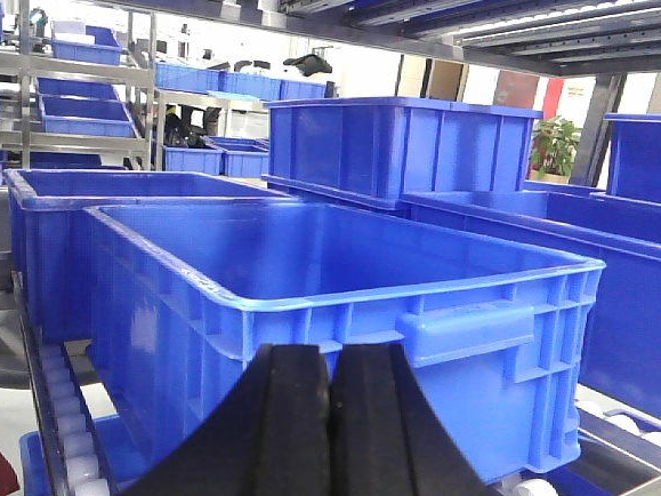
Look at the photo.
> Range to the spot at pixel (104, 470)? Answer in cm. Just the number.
44.9
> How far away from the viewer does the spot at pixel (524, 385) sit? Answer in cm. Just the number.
43.2
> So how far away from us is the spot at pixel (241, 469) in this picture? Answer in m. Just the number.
0.077
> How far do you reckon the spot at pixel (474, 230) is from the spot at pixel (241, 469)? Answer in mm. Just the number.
644
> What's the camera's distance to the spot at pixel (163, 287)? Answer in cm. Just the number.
37.1
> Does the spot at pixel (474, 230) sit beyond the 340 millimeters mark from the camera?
Yes
